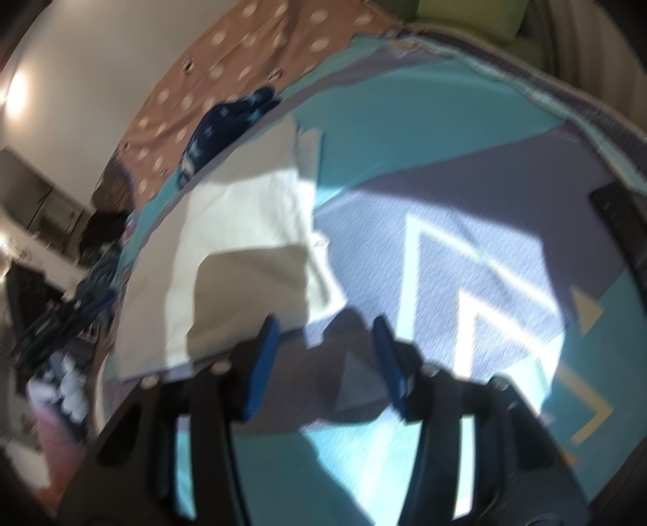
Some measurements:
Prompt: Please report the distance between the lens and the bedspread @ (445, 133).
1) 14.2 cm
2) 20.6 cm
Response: 2) 20.6 cm

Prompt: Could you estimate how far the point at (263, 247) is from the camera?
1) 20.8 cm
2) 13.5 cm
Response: 1) 20.8 cm

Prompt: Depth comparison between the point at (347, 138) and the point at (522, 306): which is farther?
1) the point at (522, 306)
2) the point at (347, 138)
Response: 2) the point at (347, 138)

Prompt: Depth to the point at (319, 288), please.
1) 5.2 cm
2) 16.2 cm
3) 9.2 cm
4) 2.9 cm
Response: 2) 16.2 cm

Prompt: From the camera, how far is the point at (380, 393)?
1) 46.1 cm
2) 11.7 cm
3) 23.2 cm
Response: 2) 11.7 cm

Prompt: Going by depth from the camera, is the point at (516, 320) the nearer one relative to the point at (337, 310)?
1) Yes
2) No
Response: 1) Yes

